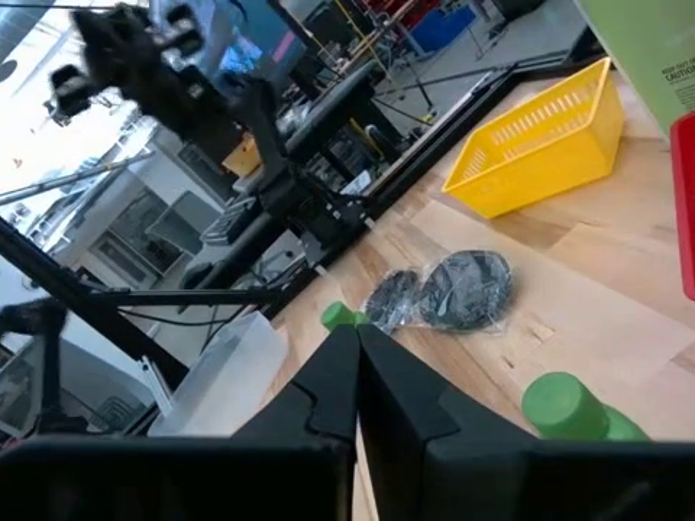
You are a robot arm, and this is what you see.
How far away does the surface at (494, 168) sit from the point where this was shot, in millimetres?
The surface at (494, 168) sits about 439 millimetres away.
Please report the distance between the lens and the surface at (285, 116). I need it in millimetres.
I'd say 1366 millimetres.
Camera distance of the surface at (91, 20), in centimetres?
Approximately 42.6 centimetres.
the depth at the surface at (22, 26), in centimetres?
Roughly 303.5 centimetres.
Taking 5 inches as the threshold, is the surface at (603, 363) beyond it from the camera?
Yes.
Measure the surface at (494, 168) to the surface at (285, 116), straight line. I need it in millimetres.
Straight line: 1036 millimetres.
